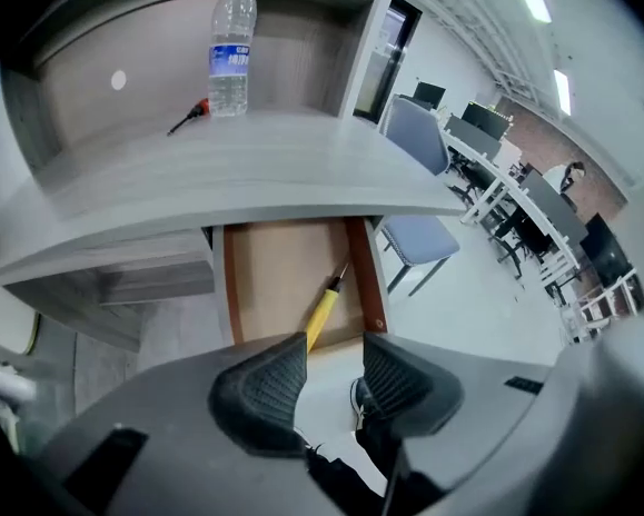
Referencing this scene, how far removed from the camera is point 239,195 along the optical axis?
10.0cm

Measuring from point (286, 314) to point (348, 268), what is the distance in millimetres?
119

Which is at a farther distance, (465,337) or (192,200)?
(465,337)

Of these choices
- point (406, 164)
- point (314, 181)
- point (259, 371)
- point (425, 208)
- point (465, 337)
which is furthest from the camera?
point (465, 337)

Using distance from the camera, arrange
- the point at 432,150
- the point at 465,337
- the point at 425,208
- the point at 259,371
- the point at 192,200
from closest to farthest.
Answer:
the point at 259,371 < the point at 192,200 < the point at 425,208 < the point at 432,150 < the point at 465,337

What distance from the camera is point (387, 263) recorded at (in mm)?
1043

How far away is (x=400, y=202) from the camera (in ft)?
0.459

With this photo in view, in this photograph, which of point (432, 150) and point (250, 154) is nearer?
point (250, 154)

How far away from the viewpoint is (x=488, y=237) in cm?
164.5

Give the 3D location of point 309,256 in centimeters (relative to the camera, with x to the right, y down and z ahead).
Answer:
(-1.9, -0.3, 25.3)

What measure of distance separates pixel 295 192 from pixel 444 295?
1.301 meters

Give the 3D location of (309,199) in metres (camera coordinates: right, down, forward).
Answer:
(-0.009, -0.041, 0.113)

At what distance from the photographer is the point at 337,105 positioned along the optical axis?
0.284 m

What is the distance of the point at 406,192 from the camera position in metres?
0.154

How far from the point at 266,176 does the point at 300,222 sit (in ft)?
0.468

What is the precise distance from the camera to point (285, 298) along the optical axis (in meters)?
0.231

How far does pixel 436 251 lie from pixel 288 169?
0.659m

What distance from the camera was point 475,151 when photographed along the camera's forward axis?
1.243 m

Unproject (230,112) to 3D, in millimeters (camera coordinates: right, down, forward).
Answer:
(-139, -213, 185)

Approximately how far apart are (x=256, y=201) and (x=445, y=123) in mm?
2741

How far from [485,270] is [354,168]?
6.454 feet

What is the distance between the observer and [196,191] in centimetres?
9.3

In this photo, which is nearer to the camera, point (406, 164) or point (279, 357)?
point (279, 357)
